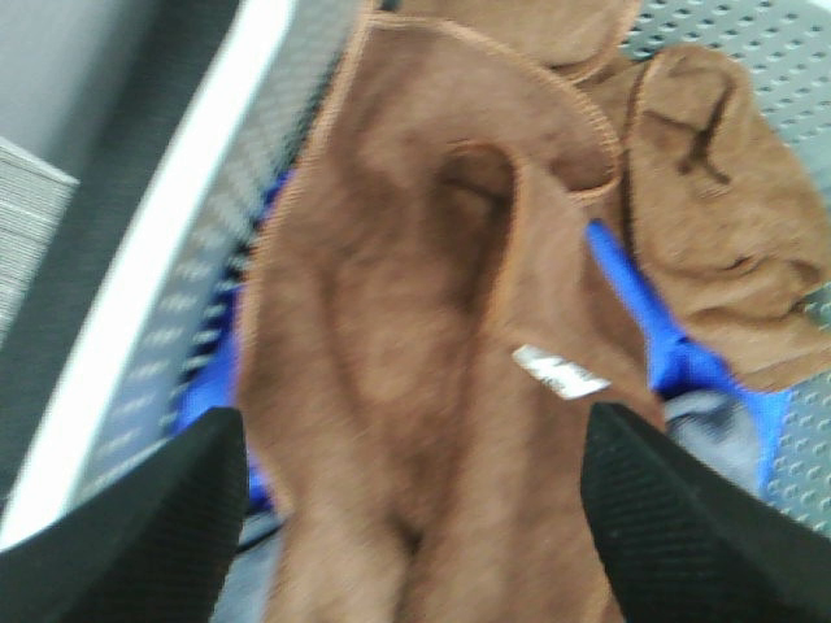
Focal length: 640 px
1. In the direction the gripper is pointing, how far off is the grey basket at (183, 287)? Roughly is fine.
Estimated 7 centimetres.
2. Is the pointing axis of your fingers within 4 centimetres of the grey basket at (183, 287)? (Y/N)
N
3. How far are you from the towel at (416, 260)? Measure from the fingertips. Roughly is fine.
Something like 12 centimetres.
